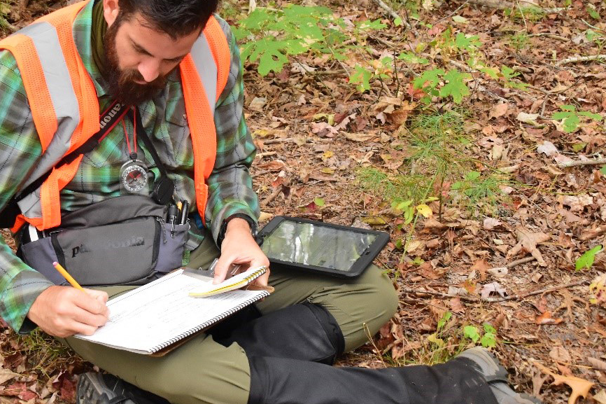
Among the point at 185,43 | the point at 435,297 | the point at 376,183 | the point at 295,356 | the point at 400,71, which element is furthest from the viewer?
the point at 400,71

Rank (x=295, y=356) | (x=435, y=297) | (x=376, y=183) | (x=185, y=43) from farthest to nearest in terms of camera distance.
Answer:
1. (x=376, y=183)
2. (x=435, y=297)
3. (x=295, y=356)
4. (x=185, y=43)

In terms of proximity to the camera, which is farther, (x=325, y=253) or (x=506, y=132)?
(x=506, y=132)

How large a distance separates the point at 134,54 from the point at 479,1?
4240 mm

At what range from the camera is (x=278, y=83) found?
5481mm

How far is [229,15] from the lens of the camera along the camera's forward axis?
5.48 metres

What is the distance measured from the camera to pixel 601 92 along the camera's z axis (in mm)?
5225

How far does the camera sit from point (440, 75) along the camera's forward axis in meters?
4.98

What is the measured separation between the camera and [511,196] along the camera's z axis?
14.4ft

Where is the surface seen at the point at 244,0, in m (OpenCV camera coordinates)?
(-0.44, -1.52, 5.83)

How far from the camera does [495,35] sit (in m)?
5.97

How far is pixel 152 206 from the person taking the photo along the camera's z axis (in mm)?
3101

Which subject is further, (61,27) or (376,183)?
(376,183)

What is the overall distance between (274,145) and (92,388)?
7.83 ft

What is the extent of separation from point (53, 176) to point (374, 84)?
2.98 meters

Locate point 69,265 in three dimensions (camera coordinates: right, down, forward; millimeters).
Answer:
(-915, 247, 2946)

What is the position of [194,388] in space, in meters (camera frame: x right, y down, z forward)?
(-0.39, 0.67, 2.74)

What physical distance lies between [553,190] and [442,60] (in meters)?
1.44

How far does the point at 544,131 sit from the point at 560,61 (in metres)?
0.94

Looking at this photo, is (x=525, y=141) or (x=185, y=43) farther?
(x=525, y=141)

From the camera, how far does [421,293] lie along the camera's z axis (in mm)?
3815

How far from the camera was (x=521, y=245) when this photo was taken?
4041 mm

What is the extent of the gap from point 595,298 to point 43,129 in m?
2.54
